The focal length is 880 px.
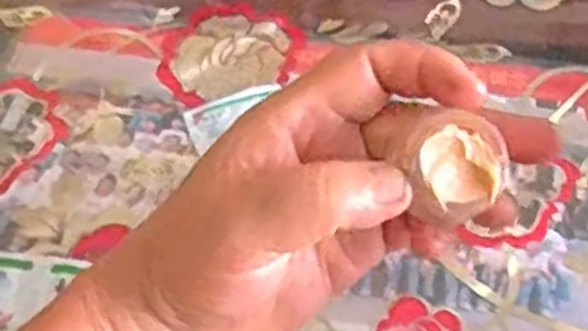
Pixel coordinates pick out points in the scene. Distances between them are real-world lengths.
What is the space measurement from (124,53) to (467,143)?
0.273 metres

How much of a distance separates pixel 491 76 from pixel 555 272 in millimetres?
120

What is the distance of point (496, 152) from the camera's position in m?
0.249

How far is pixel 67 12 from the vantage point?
503 millimetres

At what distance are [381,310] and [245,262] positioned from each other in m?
0.130

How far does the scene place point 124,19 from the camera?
0.496 metres

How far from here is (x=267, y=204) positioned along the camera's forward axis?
9.80 inches

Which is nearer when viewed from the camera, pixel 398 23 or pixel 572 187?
pixel 572 187

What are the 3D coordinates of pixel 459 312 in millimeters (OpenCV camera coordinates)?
(69, 62, 364)

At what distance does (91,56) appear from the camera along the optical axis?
0.479m

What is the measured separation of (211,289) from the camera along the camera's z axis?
26.0 cm

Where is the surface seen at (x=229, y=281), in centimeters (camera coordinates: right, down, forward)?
(-1.8, 3.3, 25.8)

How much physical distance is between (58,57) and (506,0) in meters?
0.244

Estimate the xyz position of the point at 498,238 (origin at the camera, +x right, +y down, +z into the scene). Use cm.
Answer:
(9.2, 3.3, 38.6)

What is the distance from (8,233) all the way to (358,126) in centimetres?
20.0

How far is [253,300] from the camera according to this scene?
10.50 inches

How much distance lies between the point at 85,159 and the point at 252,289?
0.197m

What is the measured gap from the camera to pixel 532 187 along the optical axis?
1.317 feet

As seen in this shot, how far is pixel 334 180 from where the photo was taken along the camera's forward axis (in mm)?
246
